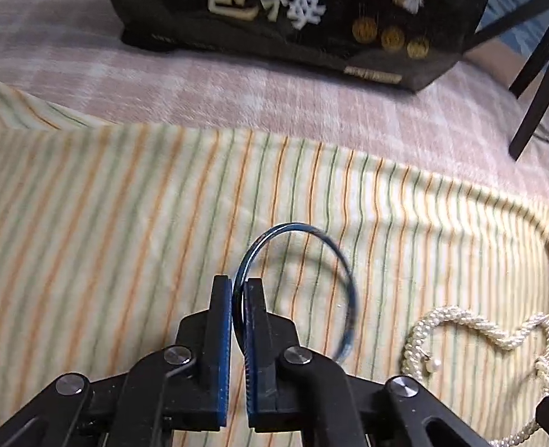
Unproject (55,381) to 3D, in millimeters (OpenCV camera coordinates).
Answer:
(-51, 39, 64)

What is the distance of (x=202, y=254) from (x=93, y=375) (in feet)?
0.241

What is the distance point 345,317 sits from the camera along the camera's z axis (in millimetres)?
162

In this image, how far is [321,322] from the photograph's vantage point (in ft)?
0.517

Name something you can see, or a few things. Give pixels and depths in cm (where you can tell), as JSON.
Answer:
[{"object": "thin blue bangle", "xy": [351, 292]}, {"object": "twisted pearl necklace", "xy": [457, 317]}, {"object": "striped yellow cloth", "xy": [10, 266], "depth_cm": 12.2}]

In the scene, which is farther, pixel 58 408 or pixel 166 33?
pixel 166 33

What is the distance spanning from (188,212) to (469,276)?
0.170m

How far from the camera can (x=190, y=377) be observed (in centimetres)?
7.5

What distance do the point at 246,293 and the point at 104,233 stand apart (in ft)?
0.249

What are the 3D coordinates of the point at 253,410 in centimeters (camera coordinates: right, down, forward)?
(-0.4, 4.1, 6.7)

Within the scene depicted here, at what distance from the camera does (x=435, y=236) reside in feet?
0.630

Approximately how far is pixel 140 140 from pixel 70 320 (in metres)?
0.094

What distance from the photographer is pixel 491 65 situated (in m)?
0.318

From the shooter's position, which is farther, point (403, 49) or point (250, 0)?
point (403, 49)

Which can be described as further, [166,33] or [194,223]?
[166,33]

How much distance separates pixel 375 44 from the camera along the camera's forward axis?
0.646 ft

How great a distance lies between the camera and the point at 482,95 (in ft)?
0.918

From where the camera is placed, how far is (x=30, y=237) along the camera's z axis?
13.0cm
